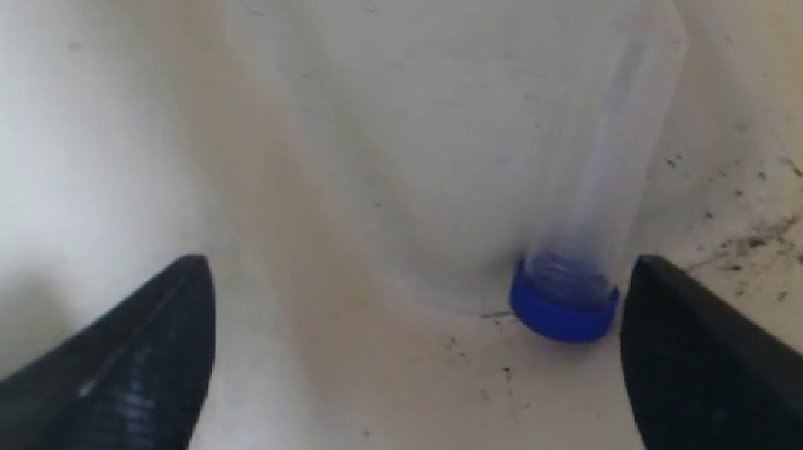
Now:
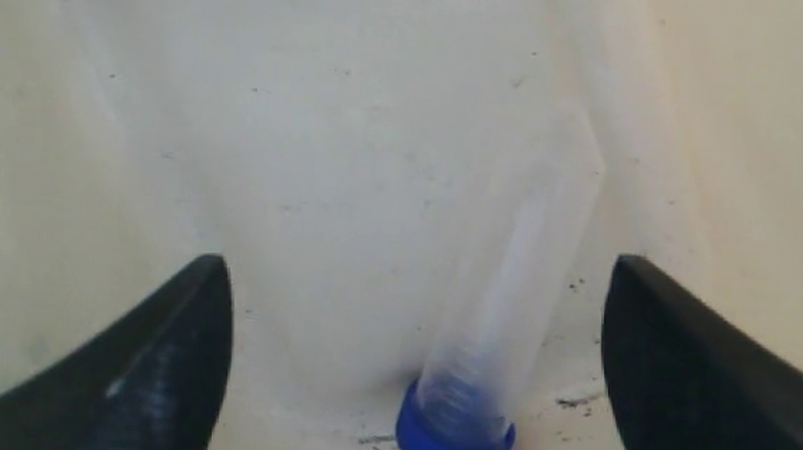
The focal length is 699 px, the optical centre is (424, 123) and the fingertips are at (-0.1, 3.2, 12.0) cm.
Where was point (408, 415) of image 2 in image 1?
[519, 283]
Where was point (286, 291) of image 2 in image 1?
[406, 186]
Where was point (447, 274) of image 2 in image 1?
[545, 160]
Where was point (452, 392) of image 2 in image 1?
[554, 266]
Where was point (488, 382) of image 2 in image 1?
[585, 253]
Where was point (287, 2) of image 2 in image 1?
out of view
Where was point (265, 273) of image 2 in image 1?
[388, 172]
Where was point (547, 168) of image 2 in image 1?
[633, 49]
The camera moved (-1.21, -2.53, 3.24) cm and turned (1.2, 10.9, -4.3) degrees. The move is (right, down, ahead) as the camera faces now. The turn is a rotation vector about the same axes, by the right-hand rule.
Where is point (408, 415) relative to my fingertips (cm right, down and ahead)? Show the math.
Same point in image 1: (519, 283)
Lens distortion: small
Corrected for the turn = (519, 283) rotated by (-1.2, -10.9, 4.3) degrees = (373, 299)
Disparity in y = 299 - 415 = -116 px
Pixels from centre = 299 - 123 = 176 px
Depth = (focal length · move down - pixels from centre · move ahead) / disparity = (699 · (-2.53) - 176 · 3.24) / (-116) = (-1768.47 - 570.24) / (-116) = -2338.71 / (-116) = 20.2 cm
Right of the camera = (x - centre x) · depth / focal length = (408 - 424) · 20.2 / 699 = -0.5 cm
Down from the camera = (y - centre y) · depth / focal length = (415 - 123) · 20.2 / 699 = 8.4 cm
From the fingertips = (right, down, depth) - fingertips = (-0.5, 8.4, 20.2) - (-0.1, 3.2, 12.0) = (-0.4, 5.2, 8.2) cm
Between the fingers? no
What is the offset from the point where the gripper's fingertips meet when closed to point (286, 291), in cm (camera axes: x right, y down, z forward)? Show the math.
Same point in image 1: (406, 186)
Lens distortion: small
Corrected for the turn = (406, 186) rotated by (-1.2, -10.9, 4.3) degrees = (265, 196)
Disparity in y = 196 - 291 = -95 px
Pixels from centre = 196 - 123 = 73 px
Depth = (focal length · move down - pixels from centre · move ahead) / disparity = (699 · (-2.53) - 73 · 3.24) / (-95) = (-1768.47 - 236.52) / (-95) = -2004.99 / (-95) = 21.1 cm
Right of the camera = (x - centre x) · depth / focal length = (286 - 424) · 21.1 / 699 = -4.2 cm
Down from the camera = (y - centre y) · depth / focal length = (291 - 123) · 21.1 / 699 = 5.1 cm
From the fingertips = (right, down, depth) - fingertips = (-4.2, 5.1, 21.1) - (-0.1, 3.2, 12.0) = (-4.1, 1.9, 9.1) cm
Between the fingers? no
